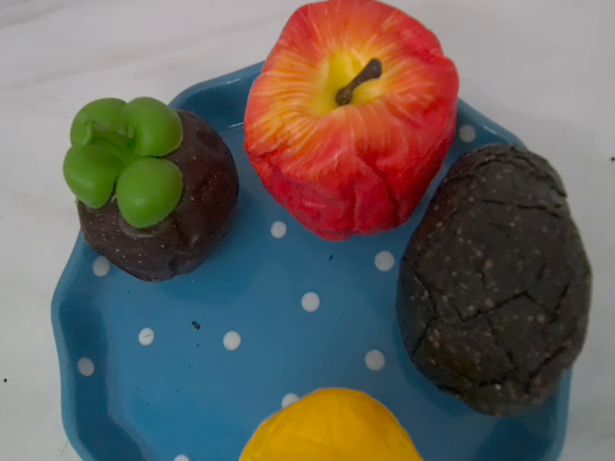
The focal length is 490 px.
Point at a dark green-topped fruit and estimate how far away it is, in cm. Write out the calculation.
Position in the image: (149, 163)
Edge pixels: (64, 161), (230, 216)
Size in pixels = sqrt((230 - 64)^2 + (216 - 161)^2) = 175 px
Real size ≈ 5.7 cm
Distance = focal length * real size / size in pixels = 490 * 5.7 / 175 = 16.0 cm
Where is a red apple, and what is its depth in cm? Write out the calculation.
Position in the image: (354, 95)
Edge pixels: (263, 68), (439, 168)
Size in pixels = sqrt((439 - 263)^2 + (168 - 68)^2) = 202 px
Real size ≈ 6.2 cm
Distance = focal length * real size / size in pixels = 490 * 6.2 / 202 = 15.0 cm
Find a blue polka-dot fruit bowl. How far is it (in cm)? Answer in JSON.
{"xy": [188, 356], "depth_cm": 20.0}
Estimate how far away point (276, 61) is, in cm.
14.8
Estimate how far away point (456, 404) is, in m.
0.174
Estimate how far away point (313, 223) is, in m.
0.175
